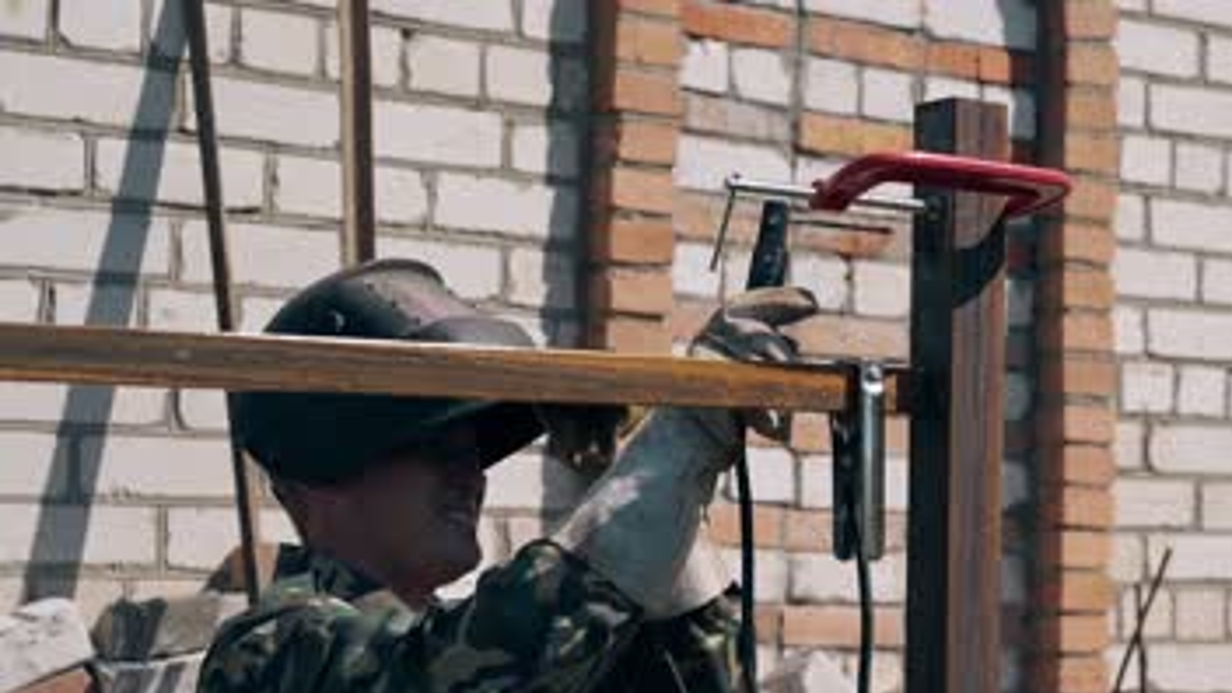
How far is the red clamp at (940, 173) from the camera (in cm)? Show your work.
Endpoints: (817, 180), (1072, 187)
Actual span ≈ 23.0 cm
Apparent span = √((1072 − 817)² + (187 − 180)²) = 255 px
Focal length ≈ 4720 px
Distance from the camera = focal length × actual span ÷ apparent span = 4720 × 23.0 ÷ 255 = 425.7 cm
